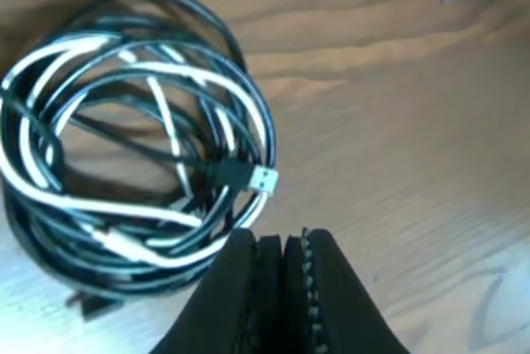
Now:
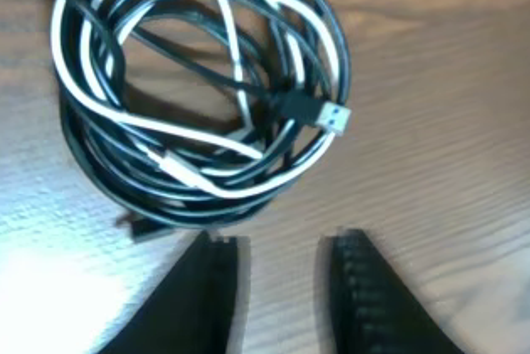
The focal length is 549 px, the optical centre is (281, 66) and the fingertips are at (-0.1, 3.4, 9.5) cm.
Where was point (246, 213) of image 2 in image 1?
[193, 278]
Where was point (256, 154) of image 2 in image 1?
[196, 221]
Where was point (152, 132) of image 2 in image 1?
[94, 213]
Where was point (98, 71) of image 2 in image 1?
[39, 162]
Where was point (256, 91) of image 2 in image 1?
[192, 162]
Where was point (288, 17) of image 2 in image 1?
[215, 92]
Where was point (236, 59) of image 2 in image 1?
[171, 134]
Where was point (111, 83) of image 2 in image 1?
[53, 171]
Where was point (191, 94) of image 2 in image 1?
[132, 170]
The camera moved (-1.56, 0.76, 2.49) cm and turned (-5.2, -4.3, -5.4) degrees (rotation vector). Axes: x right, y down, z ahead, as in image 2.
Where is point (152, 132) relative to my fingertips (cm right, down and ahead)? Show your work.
In image 1: (94, 213)
Lens distortion: small
Without the rotation = (94, 213) rotated by (5.2, 4.3, 5.4) degrees = (132, 143)
Parallax in x = 132 - 152 = -20 px
Pixels from centre = 132 - 281 = -149 px
Depth = (focal length · move right - pixels from centre · move ahead) / parallax = (549 · (-1.56) - (-149) · 2.49) / (-20) = (-856.44 - (-371.01)) / (-20) = -485.43 / (-20) = 24.3 cm
Right of the camera = (x - centre x) · depth / focal length = (152 - 281) · 24.3 / 549 = -5.7 cm
Down from the camera = (y - centre y) · depth / focal length = (132 - 66) · 24.3 / 549 = 2.9 cm
Offset = (right, down, depth) - fingertips = (-5.7, 2.9, 24.3) - (-0.1, 3.4, 9.5) = (-5.6, -0.5, 14.8) cm
Is that point where the fingertips would close? no
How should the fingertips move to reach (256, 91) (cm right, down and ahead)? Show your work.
In image 1: (192, 162)
Lens distortion: small
Without the rotation = (192, 162) rotated by (5.2, 4.3, 5.4) degrees = (228, 104)
Parallax in x = 228 - 256 = -28 px
Pixels from centre = 228 - 281 = -53 px
Depth = (focal length · move right - pixels from centre · move ahead) / parallax = (549 · (-1.56) - (-53) · 2.49) / (-28) = (-856.44 - (-131.97)) / (-28) = -724.47 / (-28) = 25.9 cm
Right of the camera = (x - centre x) · depth / focal length = (256 - 281) · 25.9 / 549 = -1.2 cm
Down from the camera = (y - centre y) · depth / focal length = (91 - 66) · 25.9 / 549 = 1.2 cm
Offset = (right, down, depth) - fingertips = (-1.2, 1.2, 25.9) - (-0.1, 3.4, 9.5) = (-1.1, -2.2, 16.4) cm
Is that point where the fingertips would close? no
